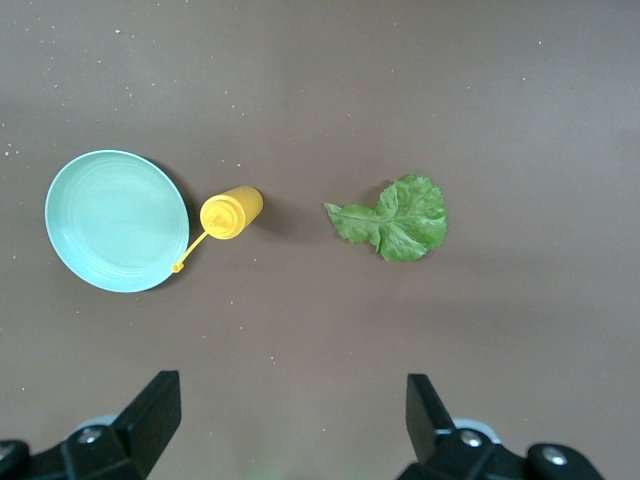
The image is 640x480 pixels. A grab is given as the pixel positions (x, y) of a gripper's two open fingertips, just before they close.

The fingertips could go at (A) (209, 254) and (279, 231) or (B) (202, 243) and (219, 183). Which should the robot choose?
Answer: B

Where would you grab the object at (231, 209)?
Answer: [[196, 222], [250, 214]]

